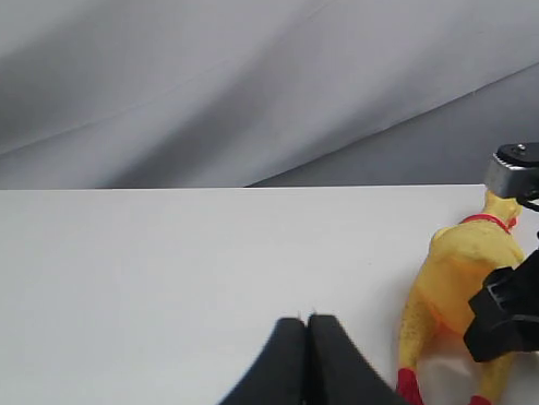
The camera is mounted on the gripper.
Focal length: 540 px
How far does the rubber chicken at (452,269) lie from the point of view of this shot in centimetres? Leave out the unit.
=> 37.1
To center the gripper on the rubber chicken at (452,269), go left or right?
=> right
